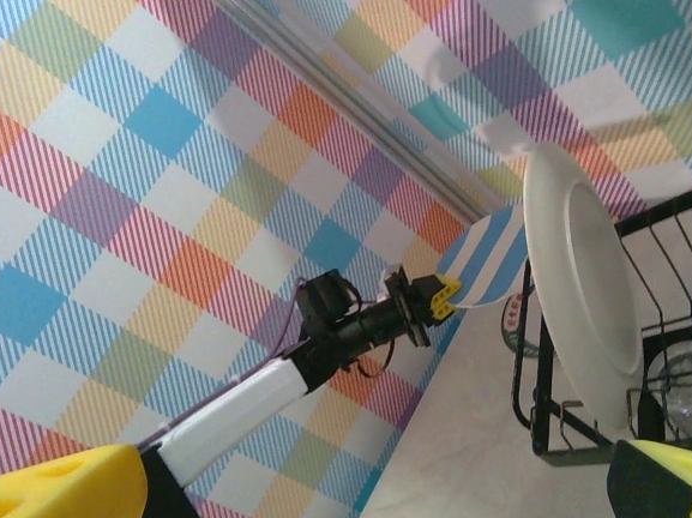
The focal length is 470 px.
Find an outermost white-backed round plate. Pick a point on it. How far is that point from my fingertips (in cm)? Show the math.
Where the fingertips would meet: pixel (376, 467), depth ≈ 9.3 cm
Outermost white-backed round plate: pixel (578, 258), depth ≈ 27.9 cm
Ahead = object depth - fingertip depth = 27.9 - 9.3 = 18.6 cm
Right of the fingertips ≈ 12.3 cm
Down from the fingertips ≈ -5.3 cm
Distance = √(ahead² + right² + down²) = √(18.6² + 12.3² + (-5.3)²) = 22.9 cm
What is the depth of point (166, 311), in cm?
75.5
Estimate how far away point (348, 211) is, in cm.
89.6
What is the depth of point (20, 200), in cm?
67.1
